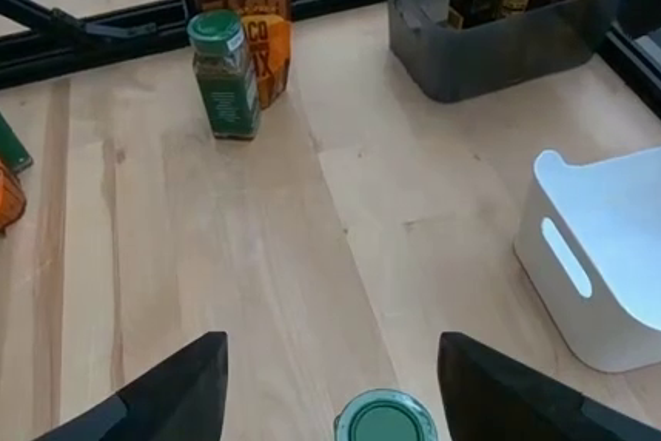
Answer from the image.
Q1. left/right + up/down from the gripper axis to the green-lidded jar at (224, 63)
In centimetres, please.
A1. The in-plane displacement from the gripper axis to the green-lidded jar at (224, 63) amounts to 6.2 centimetres to the left and 6.5 centimetres up.

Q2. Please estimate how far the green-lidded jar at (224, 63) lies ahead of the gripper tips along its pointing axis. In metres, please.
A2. In the gripper's forward direction, the gap from the tips to the green-lidded jar at (224, 63) measures 0.343 metres.

